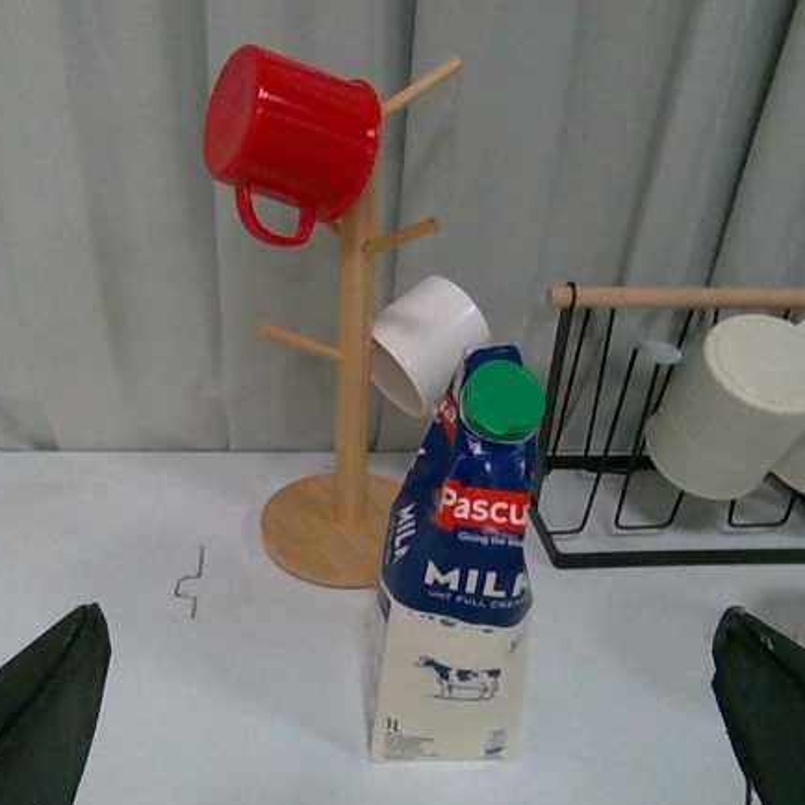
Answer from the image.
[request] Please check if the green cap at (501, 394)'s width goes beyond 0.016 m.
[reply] yep
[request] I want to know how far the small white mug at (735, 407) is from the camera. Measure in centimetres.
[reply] roughly 42.4 cm
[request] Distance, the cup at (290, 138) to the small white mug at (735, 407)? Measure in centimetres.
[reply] roughly 29.0 cm
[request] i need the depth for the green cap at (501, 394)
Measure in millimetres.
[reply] roughly 286 mm
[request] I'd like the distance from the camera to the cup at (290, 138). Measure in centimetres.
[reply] roughly 35.7 cm
